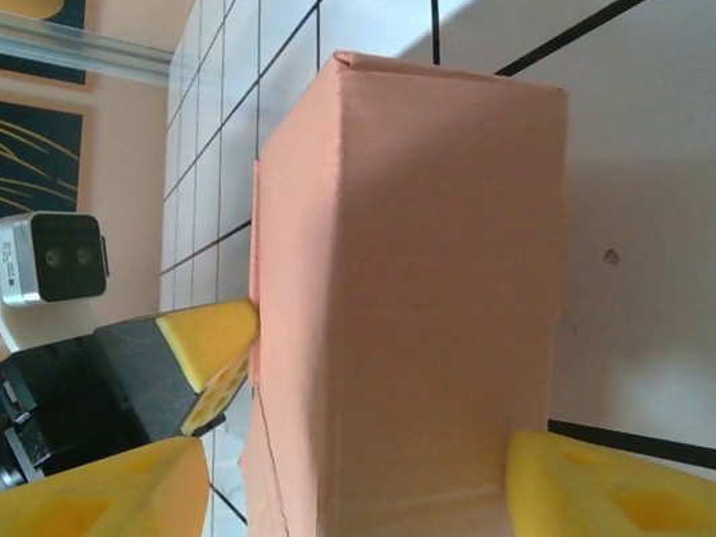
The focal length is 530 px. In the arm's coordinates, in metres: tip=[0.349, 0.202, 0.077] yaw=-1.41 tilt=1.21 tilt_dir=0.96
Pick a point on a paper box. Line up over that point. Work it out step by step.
Paper box: pixel (411, 206)
Spot straight below the gripper: (355, 461)
Error right in the image ≈ 0.017 m
Error up in the image ≈ 0.042 m
Image right, in the arm's axes = (cos(yaw), sin(yaw)) = (cos(-1.41), sin(-1.41)) = (0.160, -0.987)
Image up, in the arm's axes = (-sin(yaw), cos(yaw)) = (0.987, 0.160)
Move = error right × image right + error up × image up = 0.017 × (0.160, -0.987) + 0.042 × (0.987, 0.160) = (0.044, -0.010) m
Target = tip + move = (0.349, 0.202) + (0.044, -0.010) = (0.393, 0.192) m
Distance to move = √(0.044² + (-0.010)²) = 0.045 m
Lined up before the move (within 0.02 m)? 0.045 ≥ 0.02, so no
